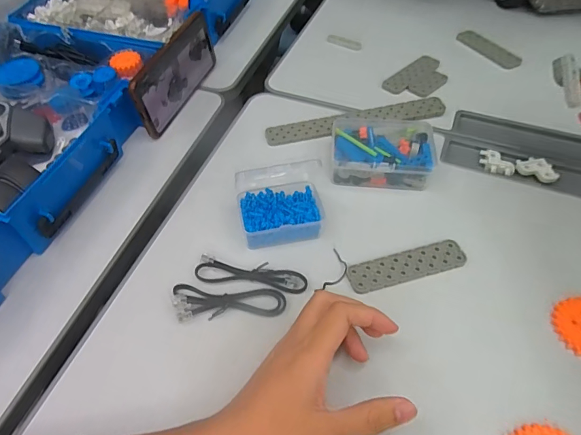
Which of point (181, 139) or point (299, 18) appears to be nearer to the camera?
point (181, 139)

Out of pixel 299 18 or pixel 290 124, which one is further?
pixel 299 18

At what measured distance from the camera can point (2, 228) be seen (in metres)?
0.310

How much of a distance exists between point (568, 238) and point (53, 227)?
0.459 metres

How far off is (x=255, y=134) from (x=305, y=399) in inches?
11.59

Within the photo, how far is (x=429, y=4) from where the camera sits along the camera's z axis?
0.640 m

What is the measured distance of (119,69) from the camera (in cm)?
43.0

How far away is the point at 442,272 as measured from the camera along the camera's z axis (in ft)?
1.229

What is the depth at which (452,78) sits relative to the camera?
53.4cm

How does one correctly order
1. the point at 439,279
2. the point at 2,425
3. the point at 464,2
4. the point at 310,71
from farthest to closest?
the point at 464,2 > the point at 310,71 > the point at 439,279 > the point at 2,425

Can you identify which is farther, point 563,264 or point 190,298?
point 563,264

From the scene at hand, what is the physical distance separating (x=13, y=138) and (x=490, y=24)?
628mm

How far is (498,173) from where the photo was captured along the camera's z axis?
447 millimetres

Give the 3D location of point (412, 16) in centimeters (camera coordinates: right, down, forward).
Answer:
(16.9, -29.1, 61.9)

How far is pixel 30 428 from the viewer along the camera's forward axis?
0.284m

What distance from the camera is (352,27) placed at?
1.991 feet

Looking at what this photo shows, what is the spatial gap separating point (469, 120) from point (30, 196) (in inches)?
18.10

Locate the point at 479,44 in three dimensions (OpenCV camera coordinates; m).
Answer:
(0.241, -0.228, 0.580)

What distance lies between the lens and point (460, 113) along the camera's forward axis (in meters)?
0.499

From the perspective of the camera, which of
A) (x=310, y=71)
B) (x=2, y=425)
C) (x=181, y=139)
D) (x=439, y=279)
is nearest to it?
(x=2, y=425)

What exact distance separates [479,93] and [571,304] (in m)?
0.264

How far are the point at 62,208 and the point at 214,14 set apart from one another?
1.150 ft

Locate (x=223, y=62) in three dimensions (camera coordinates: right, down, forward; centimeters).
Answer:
(-9.6, -21.8, 55.9)
